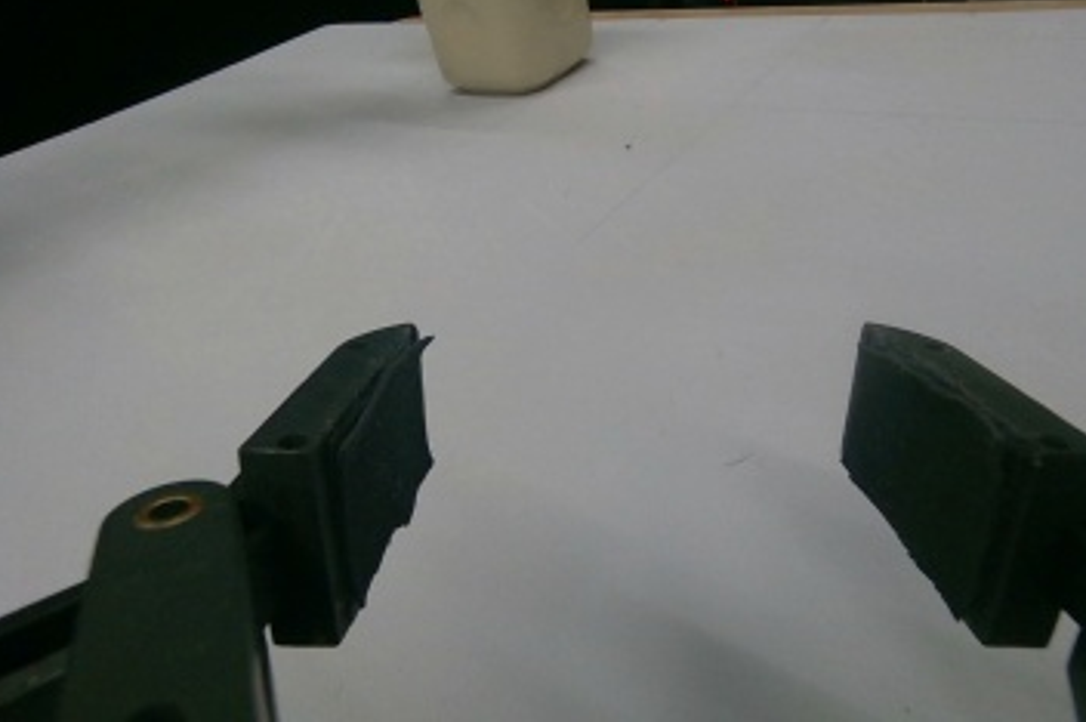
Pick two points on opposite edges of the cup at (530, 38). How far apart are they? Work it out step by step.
Physical size ~ 9.6 cm
Opposite edges: (430, 38), (590, 38)
Size in the image = 590 - 430 = 160 px
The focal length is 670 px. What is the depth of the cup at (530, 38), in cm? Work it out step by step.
Distance = focal length * physical size / size in the image = 670 * 9.6 / 160 = 40.2 cm
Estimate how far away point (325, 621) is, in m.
0.071
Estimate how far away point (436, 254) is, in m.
0.263
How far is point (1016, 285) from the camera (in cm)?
19.0
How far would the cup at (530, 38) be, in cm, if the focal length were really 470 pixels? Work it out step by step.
Distance = focal length * physical size / size in the image = 470 * 9.6 / 160 = 28.2 cm
